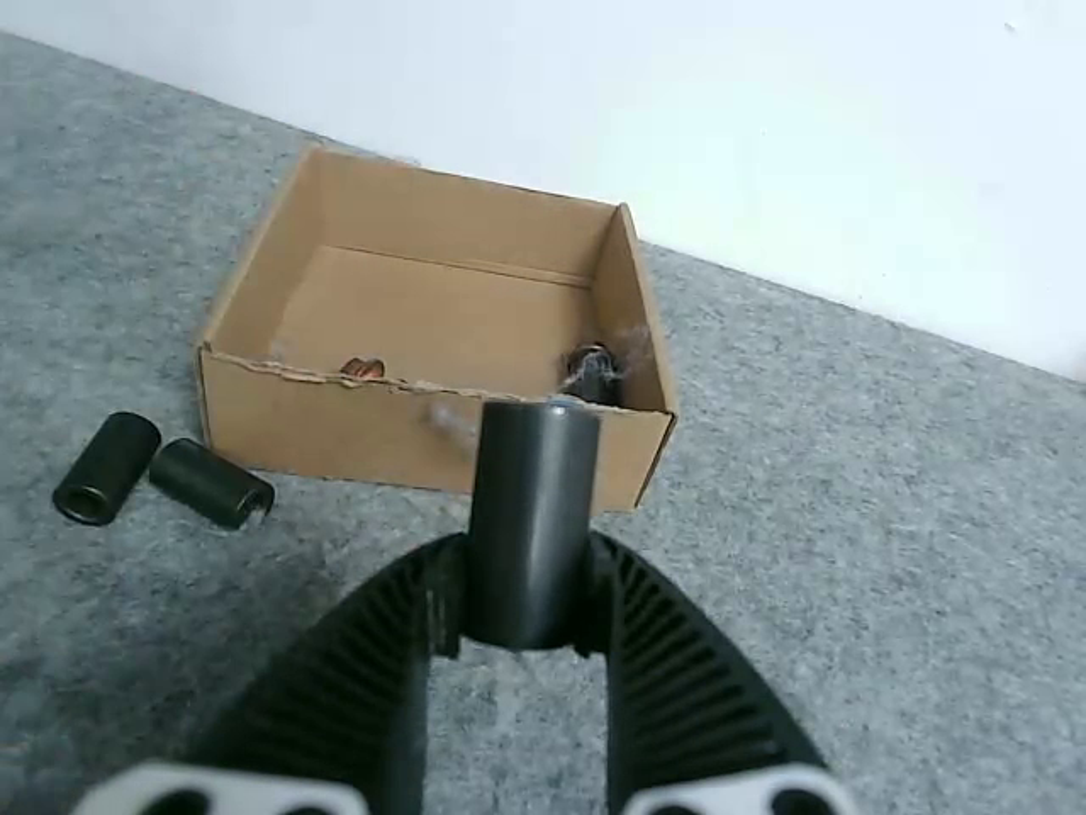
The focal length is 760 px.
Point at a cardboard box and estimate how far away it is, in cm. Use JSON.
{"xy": [465, 281], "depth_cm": 37.6}
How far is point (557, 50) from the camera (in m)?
0.412
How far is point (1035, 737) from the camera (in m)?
0.249
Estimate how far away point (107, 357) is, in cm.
28.7
